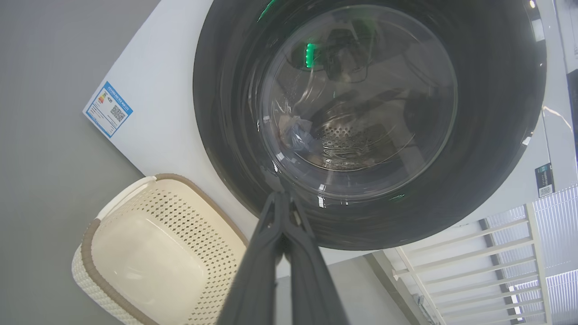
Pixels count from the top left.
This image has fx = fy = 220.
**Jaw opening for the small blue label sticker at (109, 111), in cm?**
7.7

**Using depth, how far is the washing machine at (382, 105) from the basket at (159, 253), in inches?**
21.5

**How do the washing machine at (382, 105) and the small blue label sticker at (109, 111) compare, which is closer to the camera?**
washing machine

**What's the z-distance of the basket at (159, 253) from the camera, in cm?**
48.6

